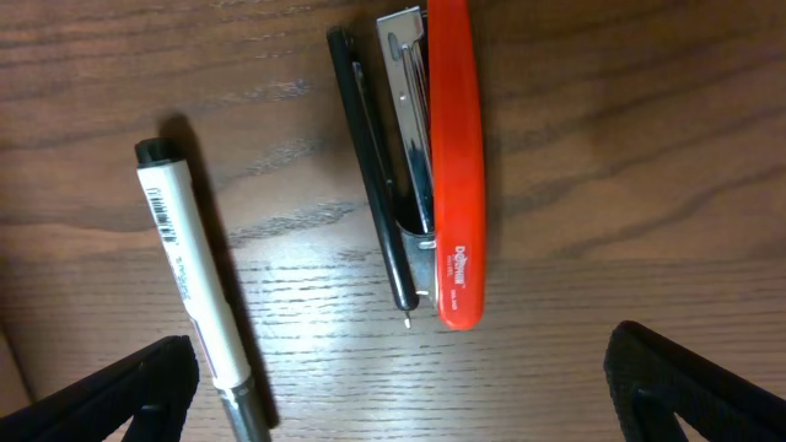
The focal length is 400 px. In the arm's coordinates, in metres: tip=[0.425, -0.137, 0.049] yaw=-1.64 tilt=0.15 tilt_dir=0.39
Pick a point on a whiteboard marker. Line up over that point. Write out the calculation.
Whiteboard marker: at (162, 170)
Going straight down, the gripper lands at: (397, 290)
Offset right in the picture ≈ -0.081 m
Offset up in the picture ≈ 0.038 m
Picture right, in the arm's axes = (cos(yaw), sin(yaw)) = (cos(-1.64), sin(-1.64)) = (-0.069, -0.998)
Picture up, in the arm's axes = (-sin(yaw), cos(yaw)) = (0.998, -0.069)
Move = offset right · picture right + offset up · picture up = -0.081 · (-0.069, -0.998) + 0.038 · (0.998, -0.069) = (0.044, 0.078) m
Goal = tip + move = (0.425, -0.137) + (0.044, 0.078) = (0.469, -0.059) m
Distance to move = √(0.044² + 0.078²) = 0.090 m
Lined up before moving (within 0.02 m)? 0.090 ≥ 0.02, so no
